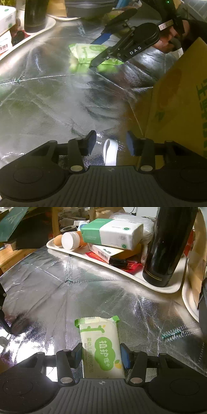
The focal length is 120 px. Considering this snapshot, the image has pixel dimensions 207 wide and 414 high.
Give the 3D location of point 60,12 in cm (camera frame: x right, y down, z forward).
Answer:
(-14.5, -29.3, 27.6)

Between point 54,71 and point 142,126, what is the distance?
0.195m

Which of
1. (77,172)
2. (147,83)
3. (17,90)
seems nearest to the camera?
(77,172)

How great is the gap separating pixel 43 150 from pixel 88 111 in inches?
4.36

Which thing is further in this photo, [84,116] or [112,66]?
[112,66]

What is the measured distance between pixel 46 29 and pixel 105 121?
0.924 ft

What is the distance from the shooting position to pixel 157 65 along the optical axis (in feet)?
1.114

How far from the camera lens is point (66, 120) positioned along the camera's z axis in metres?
0.167

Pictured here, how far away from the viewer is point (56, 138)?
150 millimetres

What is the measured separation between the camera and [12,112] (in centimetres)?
14.1

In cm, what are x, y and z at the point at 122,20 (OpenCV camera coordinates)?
(3.7, -17.2, 19.6)

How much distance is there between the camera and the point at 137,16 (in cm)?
16.8

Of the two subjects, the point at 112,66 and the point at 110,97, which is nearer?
the point at 110,97

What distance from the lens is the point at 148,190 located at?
0.041 meters

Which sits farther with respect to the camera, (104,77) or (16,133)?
(104,77)

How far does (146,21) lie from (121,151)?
0.724 feet

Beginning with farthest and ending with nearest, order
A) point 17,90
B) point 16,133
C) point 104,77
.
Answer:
point 104,77
point 17,90
point 16,133

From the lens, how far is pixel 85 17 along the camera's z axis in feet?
0.976

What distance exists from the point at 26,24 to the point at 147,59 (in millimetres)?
375

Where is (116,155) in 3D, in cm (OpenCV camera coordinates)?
(1.8, 7.8, 16.5)

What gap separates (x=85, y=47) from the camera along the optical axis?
22.7cm

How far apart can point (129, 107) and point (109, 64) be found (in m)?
0.104

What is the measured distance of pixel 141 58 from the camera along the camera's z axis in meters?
0.325
